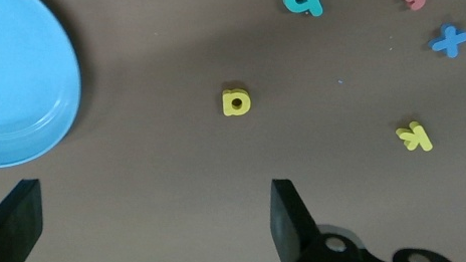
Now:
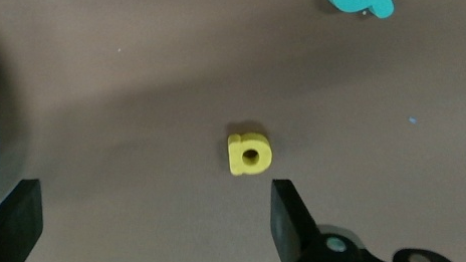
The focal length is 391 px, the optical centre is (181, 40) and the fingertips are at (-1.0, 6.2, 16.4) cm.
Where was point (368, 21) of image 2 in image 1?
[308, 18]
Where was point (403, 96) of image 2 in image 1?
[333, 66]
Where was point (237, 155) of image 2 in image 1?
[228, 102]
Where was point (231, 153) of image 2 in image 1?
[224, 100]
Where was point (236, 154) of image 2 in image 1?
[227, 102]
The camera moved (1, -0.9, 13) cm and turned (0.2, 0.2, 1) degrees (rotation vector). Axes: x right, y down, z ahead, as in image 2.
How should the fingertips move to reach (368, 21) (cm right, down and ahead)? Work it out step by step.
In image 1: (308, 18)
Lens distortion: small
With the camera's turn undone = (308, 18) rotated by (-0.2, -0.2, -1) degrees = (306, 17)
Shift in x = 306 - 368 = -62 px
Pixels from centre = 306 - 181 = 125 px
Depth = (focal length * move right - pixels from centre * move ahead) / shift = (391 * 1 - 125 * 13) / (-62) = (391 - 1625) / (-62) = -1234 / (-62) = 19.9 cm
Right of the camera = (x - centre x) * depth / focal length = (368 - 181) * 19.9 / 391 = 9.5 cm
Down from the camera = (y - centre y) * depth / focal length = (21 - 40) * 19.9 / 391 = -1.0 cm
From the fingertips = (right, down, depth) - fingertips = (9.5, -1.0, 19.9) - (-1.0, 6.2, 16.4) = (10.5, -7.2, 3.5) cm
Between the fingers? no
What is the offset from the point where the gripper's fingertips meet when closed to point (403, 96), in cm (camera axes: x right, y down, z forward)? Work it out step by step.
In image 1: (333, 66)
Lens distortion: small
With the camera's turn undone = (333, 66) rotated by (-0.2, -0.2, -1) degrees = (332, 65)
Shift in x = 332 - 403 = -71 px
Pixels from centre = 332 - 181 = 151 px
Depth = (focal length * move right - pixels from centre * move ahead) / shift = (391 * 1 - 151 * 13) / (-71) = (391 - 1963) / (-71) = -1572 / (-71) = 22.1 cm
Right of the camera: about 12.7 cm
Down from the camera: about 3.2 cm
From the fingertips = (right, down, depth) - fingertips = (12.7, 3.2, 22.1) - (-1.0, 6.2, 16.4) = (13.7, -3.0, 5.7) cm
Between the fingers? no
